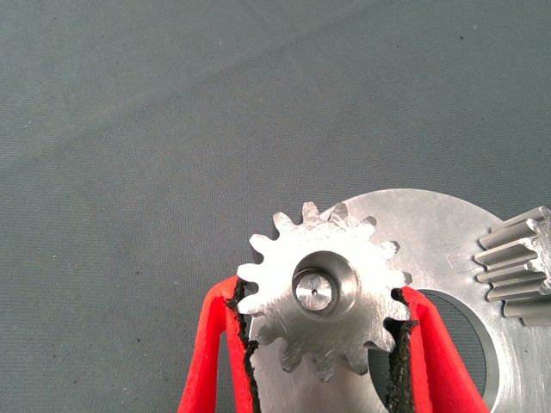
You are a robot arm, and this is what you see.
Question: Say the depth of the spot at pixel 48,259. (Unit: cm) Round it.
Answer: approx. 12 centimetres

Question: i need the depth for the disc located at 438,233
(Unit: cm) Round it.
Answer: approx. 13 centimetres

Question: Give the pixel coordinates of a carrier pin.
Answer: 313,293

